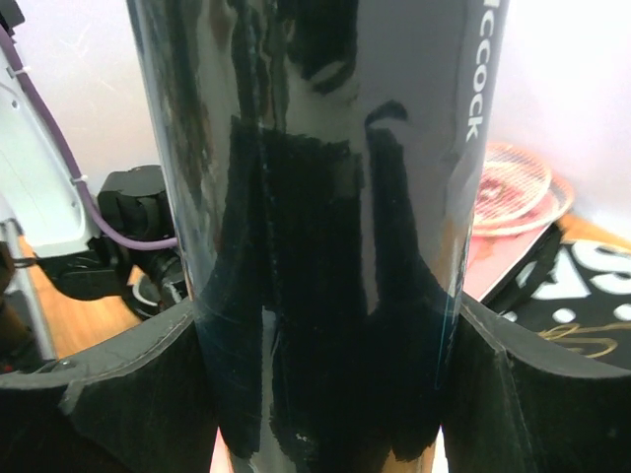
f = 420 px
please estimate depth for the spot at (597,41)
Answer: 0.544 metres
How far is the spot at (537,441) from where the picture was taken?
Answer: 0.063 metres
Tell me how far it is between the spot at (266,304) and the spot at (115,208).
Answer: 0.358 metres
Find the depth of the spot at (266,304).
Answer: 0.074 metres
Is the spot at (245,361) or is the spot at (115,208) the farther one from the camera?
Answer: The spot at (115,208)
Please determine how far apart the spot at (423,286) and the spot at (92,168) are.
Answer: 0.826 metres
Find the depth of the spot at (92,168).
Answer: 0.774 metres
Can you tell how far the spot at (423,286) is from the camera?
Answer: 0.077 metres
